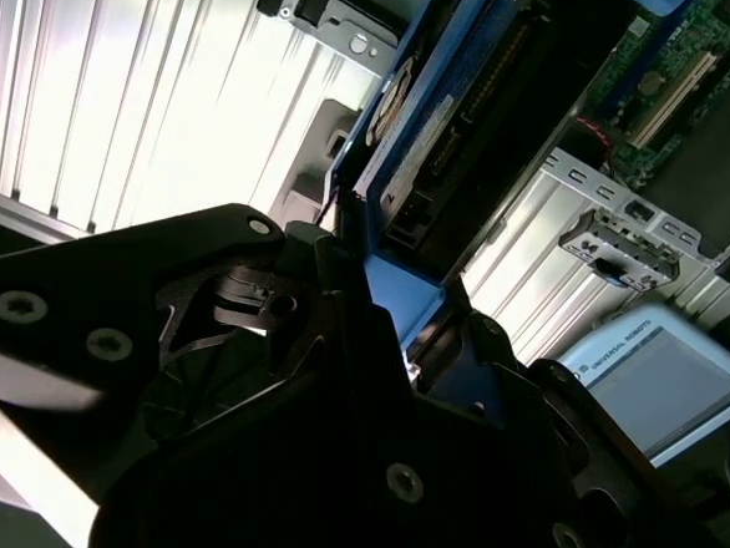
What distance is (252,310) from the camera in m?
0.11

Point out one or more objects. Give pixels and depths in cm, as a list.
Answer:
- disk (457,120): 12.2 cm

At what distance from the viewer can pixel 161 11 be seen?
41.0 cm

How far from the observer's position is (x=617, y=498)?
0.326 ft

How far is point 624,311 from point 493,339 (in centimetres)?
48.4

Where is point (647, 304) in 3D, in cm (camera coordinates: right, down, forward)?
(29.6, 3.2, 52.0)

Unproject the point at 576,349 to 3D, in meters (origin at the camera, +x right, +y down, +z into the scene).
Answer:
(0.233, 0.083, 0.545)

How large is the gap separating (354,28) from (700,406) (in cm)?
59.7

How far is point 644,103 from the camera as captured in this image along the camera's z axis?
423 millimetres

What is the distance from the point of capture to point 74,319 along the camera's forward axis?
6.7cm

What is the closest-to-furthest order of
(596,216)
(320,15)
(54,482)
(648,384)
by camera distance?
(54,482) → (320,15) → (596,216) → (648,384)

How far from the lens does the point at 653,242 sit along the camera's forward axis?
37.4cm

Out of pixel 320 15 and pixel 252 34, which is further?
pixel 252 34

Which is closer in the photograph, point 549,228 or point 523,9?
point 523,9

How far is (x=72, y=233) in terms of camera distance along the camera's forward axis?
1.698 ft

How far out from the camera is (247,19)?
16.27 inches

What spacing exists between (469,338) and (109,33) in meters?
0.45

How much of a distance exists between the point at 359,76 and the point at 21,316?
0.41m
